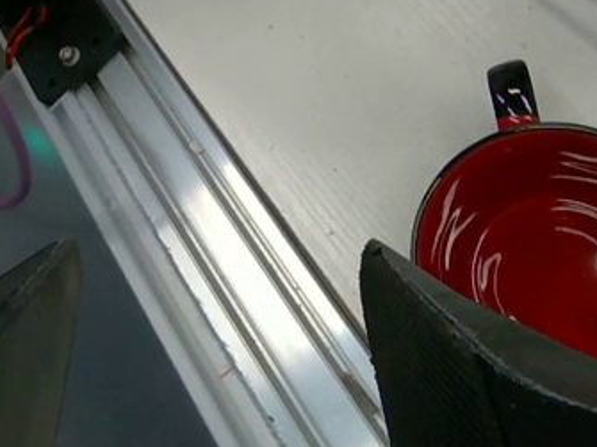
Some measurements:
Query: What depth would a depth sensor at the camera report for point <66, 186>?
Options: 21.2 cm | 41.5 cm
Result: 41.5 cm
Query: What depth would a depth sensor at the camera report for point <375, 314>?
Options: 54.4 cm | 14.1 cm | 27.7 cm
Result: 14.1 cm
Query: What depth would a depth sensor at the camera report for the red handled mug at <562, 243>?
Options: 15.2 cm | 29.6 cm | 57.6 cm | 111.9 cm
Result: 29.6 cm
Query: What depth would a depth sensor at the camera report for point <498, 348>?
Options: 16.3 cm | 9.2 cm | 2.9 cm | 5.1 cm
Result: 9.2 cm
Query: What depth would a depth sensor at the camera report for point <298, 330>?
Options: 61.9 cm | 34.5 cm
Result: 34.5 cm
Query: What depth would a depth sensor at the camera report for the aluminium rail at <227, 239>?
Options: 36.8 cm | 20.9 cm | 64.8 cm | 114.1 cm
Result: 36.8 cm
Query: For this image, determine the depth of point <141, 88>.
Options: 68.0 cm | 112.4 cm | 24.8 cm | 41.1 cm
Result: 41.1 cm
